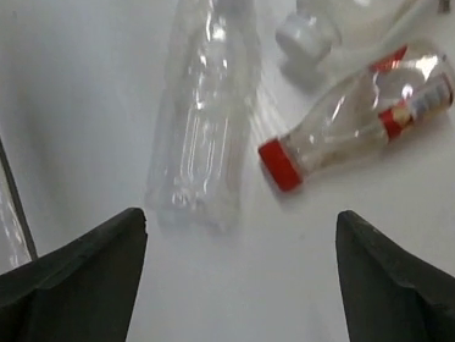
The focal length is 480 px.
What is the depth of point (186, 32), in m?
0.401
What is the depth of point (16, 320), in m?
0.072
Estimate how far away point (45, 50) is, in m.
0.405
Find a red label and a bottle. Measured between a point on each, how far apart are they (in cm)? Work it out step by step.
Red label: at (388, 64), depth ≈ 34.5 cm
Bottle: at (410, 86), depth ≈ 33.6 cm
Difference across the image ≈ 2.2 cm
Depth difference = 34.5 - 33.6 = 0.9 cm
Total distance = √(difference across the image² + depth difference²) = √(2.2² + 0.9²) = 2.4 cm
